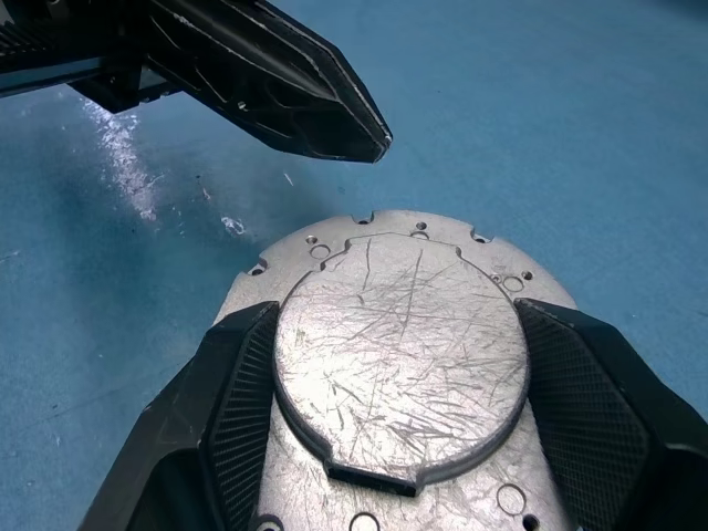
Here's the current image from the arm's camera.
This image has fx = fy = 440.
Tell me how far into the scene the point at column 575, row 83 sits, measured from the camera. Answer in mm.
about 277 millimeters
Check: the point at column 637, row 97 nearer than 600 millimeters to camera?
yes
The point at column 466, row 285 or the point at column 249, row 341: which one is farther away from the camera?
the point at column 466, row 285
